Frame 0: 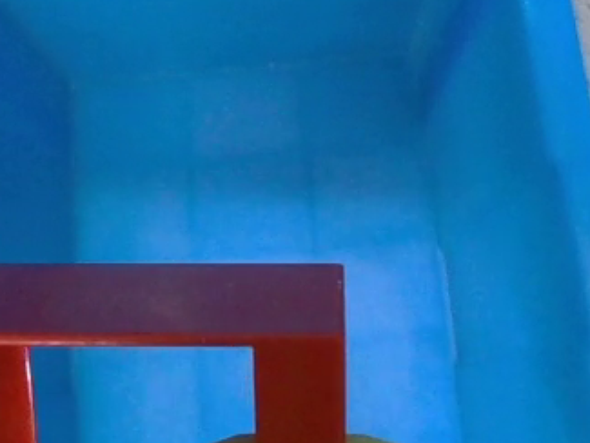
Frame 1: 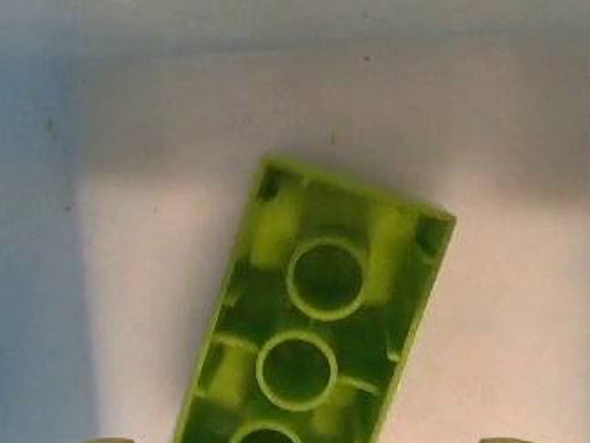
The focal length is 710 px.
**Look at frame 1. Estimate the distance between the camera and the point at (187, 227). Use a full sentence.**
The distance from the camera to the point at (187, 227) is 0.14 m.

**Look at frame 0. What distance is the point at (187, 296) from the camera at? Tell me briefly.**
The point at (187, 296) is at a depth of 0.09 m.

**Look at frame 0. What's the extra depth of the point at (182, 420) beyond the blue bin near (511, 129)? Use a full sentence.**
The offset in depth of the point at (182, 420) relative to the blue bin near (511, 129) is 0.07 m.

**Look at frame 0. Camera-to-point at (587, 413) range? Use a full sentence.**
The distance from the camera to the point at (587, 413) is 0.13 m.

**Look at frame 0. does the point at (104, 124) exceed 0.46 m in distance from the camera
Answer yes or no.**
no

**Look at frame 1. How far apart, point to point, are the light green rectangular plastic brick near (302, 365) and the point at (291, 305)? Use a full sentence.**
The straight-line distance between the light green rectangular plastic brick near (302, 365) and the point at (291, 305) is 0.01 m.

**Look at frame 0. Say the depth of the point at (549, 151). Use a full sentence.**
The point at (549, 151) appears at a camera distance of 0.14 m.

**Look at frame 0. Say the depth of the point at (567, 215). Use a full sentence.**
By my estimate, the point at (567, 215) is 0.14 m from the camera.

